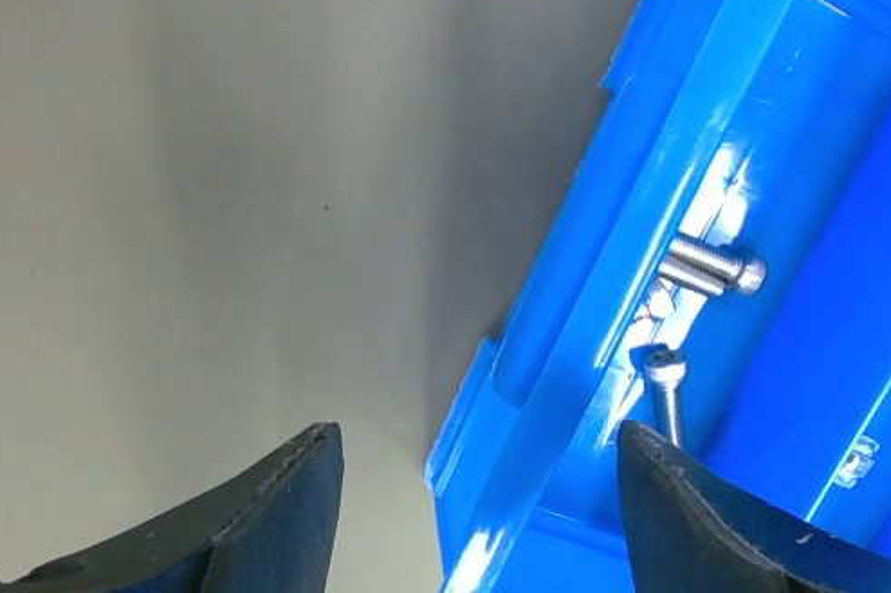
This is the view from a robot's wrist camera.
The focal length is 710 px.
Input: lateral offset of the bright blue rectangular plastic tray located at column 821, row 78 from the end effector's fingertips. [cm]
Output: 10.1 right
